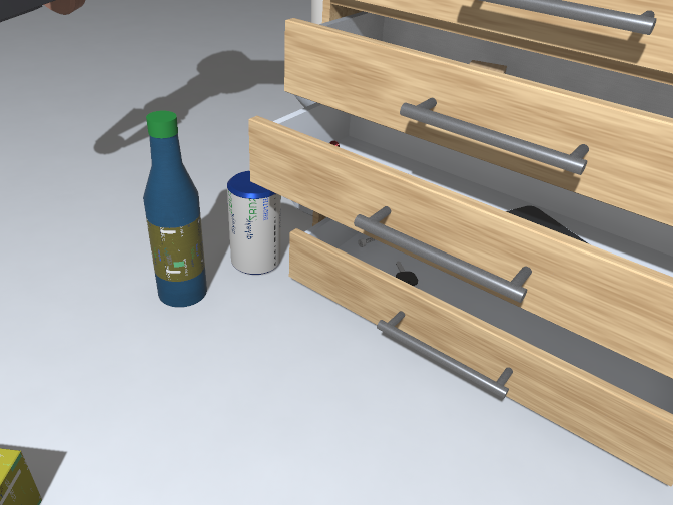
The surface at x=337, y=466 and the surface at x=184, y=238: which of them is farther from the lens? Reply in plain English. It would be the surface at x=184, y=238.
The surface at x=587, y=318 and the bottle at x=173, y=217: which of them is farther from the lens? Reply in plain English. It would be the bottle at x=173, y=217.
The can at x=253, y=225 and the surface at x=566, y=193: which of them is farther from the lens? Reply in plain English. It would be the can at x=253, y=225.
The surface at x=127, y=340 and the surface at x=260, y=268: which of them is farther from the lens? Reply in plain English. It would be the surface at x=260, y=268.
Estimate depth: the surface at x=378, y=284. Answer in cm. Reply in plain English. 64.1 centimeters, roughly.
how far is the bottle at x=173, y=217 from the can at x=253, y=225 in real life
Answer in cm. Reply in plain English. ~11.2 centimeters
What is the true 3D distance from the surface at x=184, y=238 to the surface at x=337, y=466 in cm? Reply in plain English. Around 29.2 centimeters, point to point.
